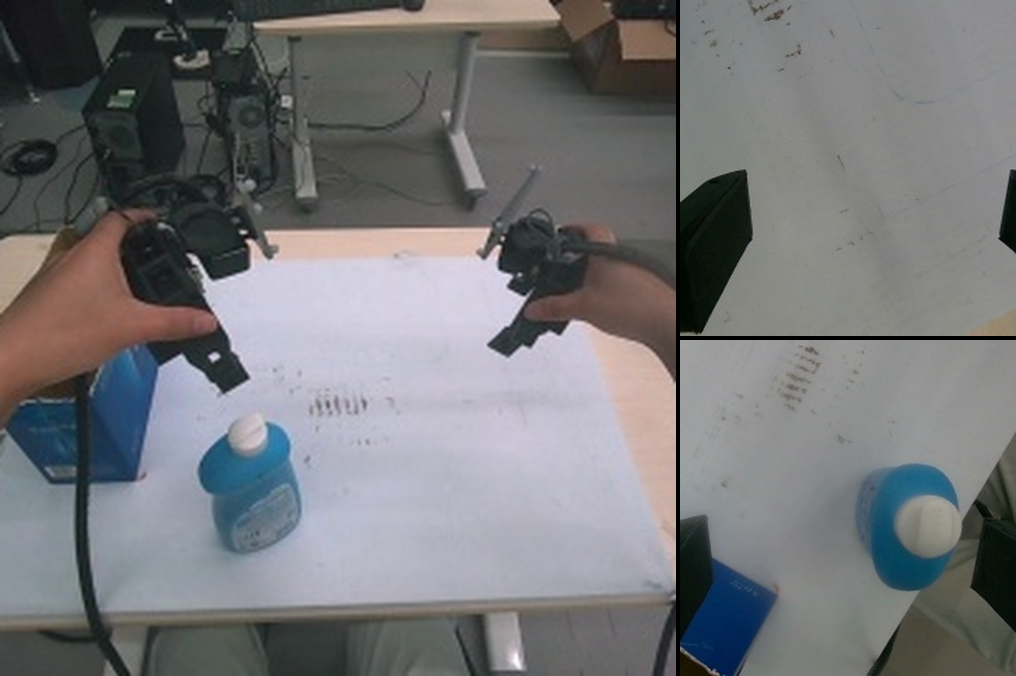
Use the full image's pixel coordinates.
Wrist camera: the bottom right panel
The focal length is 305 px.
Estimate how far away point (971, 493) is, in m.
0.34
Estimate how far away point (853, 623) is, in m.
0.36
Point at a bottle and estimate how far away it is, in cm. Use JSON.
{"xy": [906, 528], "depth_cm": 15.9}
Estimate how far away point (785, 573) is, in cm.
35.8
